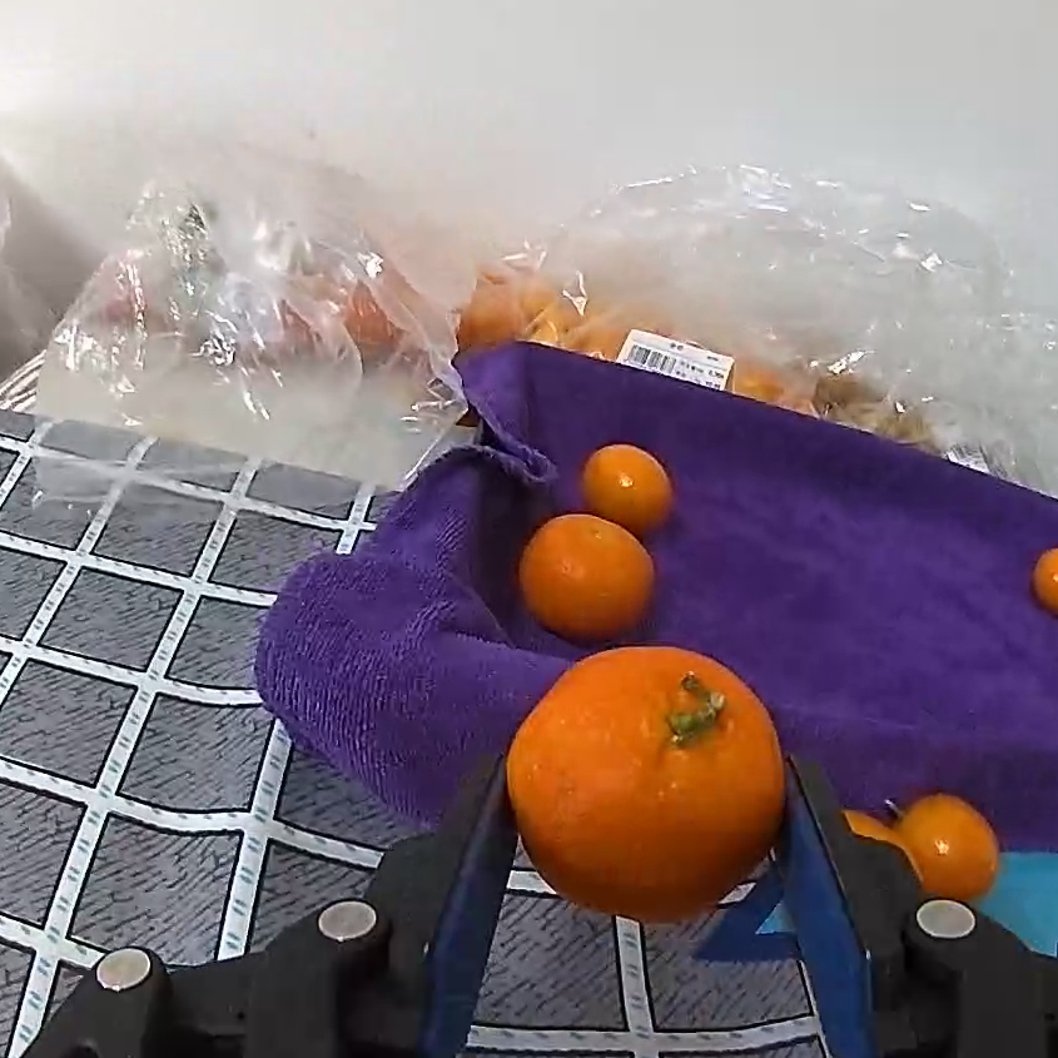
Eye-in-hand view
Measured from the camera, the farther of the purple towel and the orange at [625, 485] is the purple towel.
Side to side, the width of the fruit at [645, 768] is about 4 cm.
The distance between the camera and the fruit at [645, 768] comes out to 10 cm.
